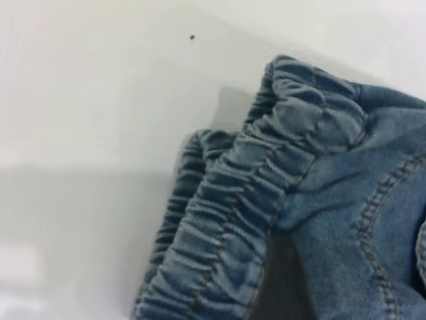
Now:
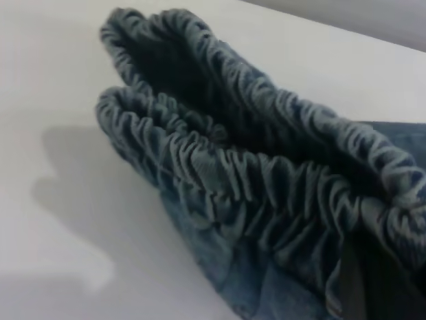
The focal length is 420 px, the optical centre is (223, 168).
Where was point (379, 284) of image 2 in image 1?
on the gripper
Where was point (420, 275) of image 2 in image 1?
on the gripper
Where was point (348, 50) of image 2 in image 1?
out of view
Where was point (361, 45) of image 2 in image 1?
out of view
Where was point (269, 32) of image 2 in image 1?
out of view
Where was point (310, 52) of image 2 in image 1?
out of view
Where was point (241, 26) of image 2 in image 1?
out of view
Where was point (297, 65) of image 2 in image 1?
out of view
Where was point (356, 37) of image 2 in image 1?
out of view
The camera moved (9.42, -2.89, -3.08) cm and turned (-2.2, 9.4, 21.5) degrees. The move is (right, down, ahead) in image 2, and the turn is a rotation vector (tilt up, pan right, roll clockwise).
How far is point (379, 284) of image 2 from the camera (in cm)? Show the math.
Same point in image 1: it moves with the camera, so can't triangulate
Estimated depth ≈ 9.7 cm
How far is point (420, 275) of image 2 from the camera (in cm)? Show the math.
Same point in image 1: it moves with the camera, so can't triangulate
Estimated depth ≈ 10.2 cm
